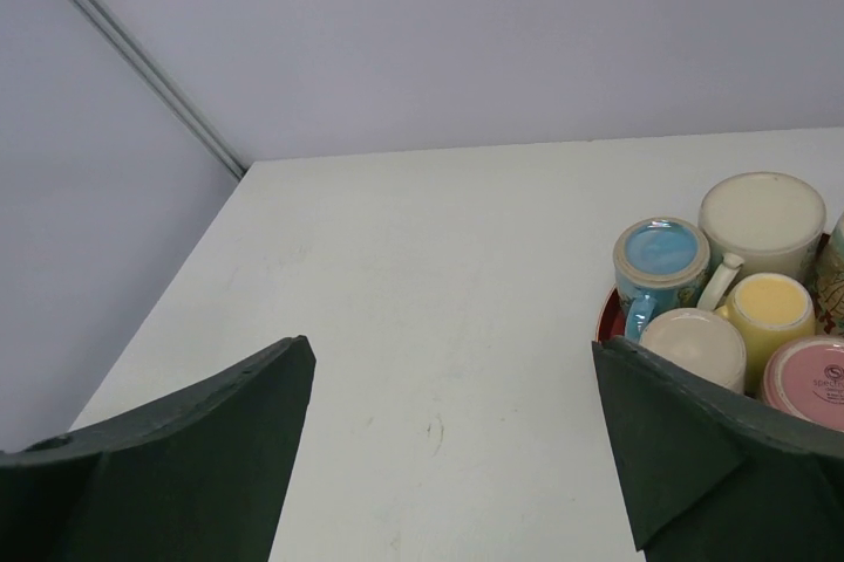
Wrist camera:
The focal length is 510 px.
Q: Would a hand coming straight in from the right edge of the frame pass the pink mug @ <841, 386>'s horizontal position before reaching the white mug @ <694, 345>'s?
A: Yes
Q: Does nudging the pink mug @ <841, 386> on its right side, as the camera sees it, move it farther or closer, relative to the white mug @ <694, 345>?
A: Closer
